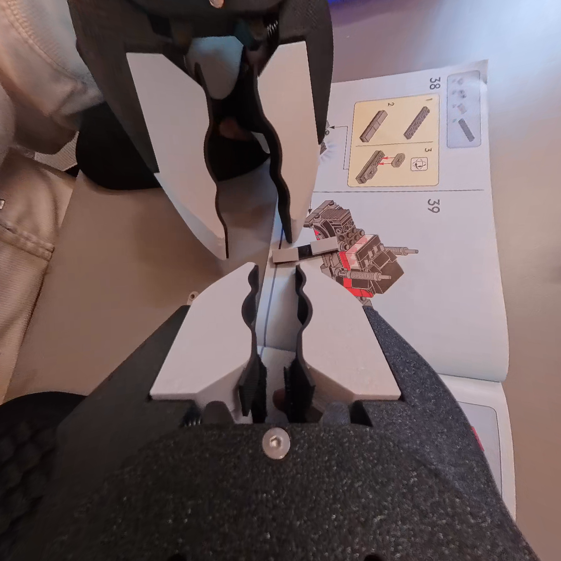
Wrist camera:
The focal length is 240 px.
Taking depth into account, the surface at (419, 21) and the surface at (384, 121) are 3 inches apart.
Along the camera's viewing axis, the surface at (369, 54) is 7 inches out.
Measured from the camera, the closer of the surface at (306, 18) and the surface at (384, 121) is the surface at (306, 18).
